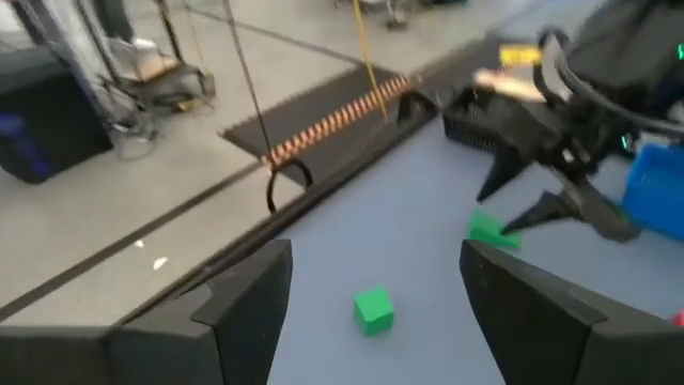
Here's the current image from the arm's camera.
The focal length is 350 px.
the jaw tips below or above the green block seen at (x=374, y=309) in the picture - above
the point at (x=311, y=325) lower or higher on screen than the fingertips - lower
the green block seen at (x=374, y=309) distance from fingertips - 22.5 cm
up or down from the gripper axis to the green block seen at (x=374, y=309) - down
